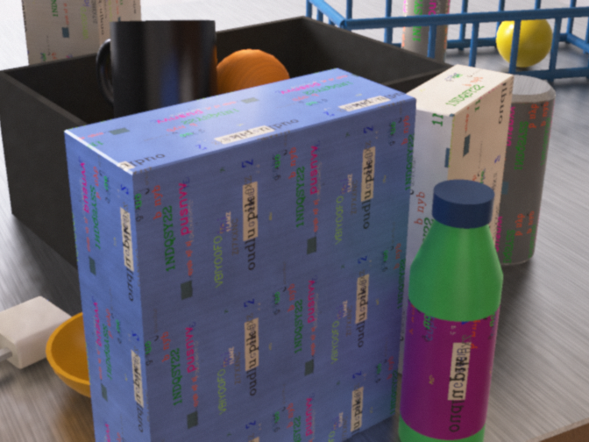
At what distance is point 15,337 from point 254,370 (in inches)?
7.59

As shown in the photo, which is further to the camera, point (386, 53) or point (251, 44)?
point (251, 44)

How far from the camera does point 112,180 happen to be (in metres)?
0.40

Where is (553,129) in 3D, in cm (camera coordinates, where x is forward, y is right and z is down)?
(97.9, 26.4, -9.3)

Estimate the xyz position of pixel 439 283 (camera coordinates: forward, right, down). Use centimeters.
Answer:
(47.6, 7.2, 3.1)

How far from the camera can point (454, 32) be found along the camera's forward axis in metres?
1.31

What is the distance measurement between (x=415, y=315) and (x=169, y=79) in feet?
0.91

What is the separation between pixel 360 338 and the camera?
0.51 meters

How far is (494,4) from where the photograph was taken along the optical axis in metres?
1.46

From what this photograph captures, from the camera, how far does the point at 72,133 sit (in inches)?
16.61

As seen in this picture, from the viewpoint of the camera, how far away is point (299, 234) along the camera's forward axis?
1.490 feet

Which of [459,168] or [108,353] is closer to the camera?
[108,353]

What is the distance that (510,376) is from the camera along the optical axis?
591 millimetres

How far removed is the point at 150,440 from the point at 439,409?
6.10 inches

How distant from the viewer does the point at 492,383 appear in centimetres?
58.4

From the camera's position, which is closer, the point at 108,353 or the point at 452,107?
the point at 108,353

